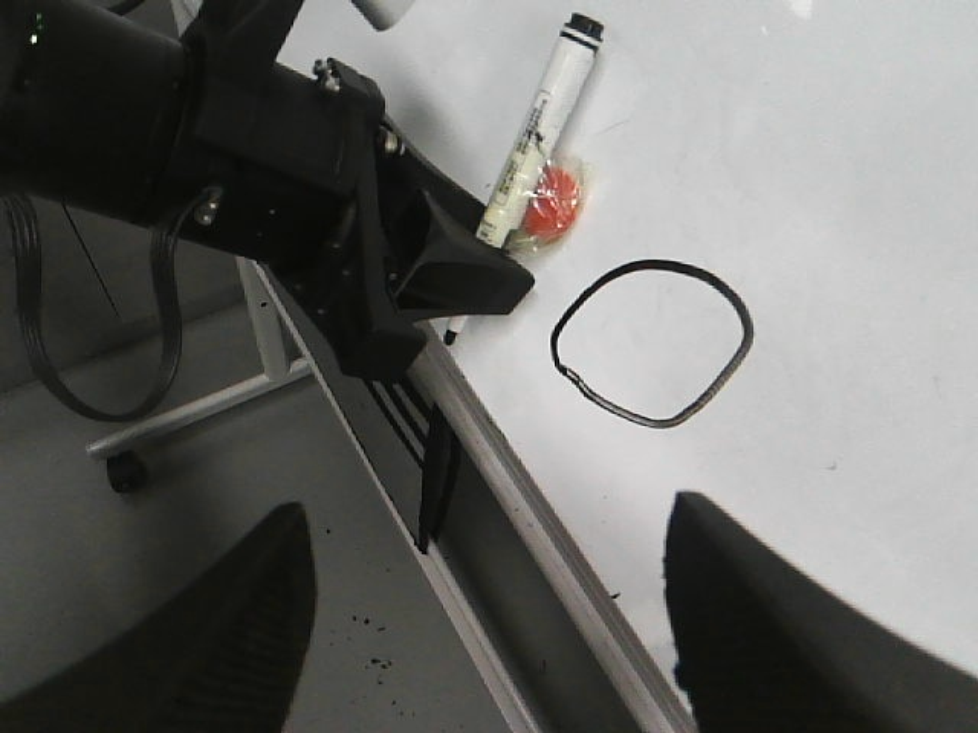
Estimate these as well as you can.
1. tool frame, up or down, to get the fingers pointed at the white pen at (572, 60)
It's up in the gripper's frame.
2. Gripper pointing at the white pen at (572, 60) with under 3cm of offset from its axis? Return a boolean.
false
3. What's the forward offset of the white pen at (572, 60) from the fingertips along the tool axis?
That'd be 8.0in.
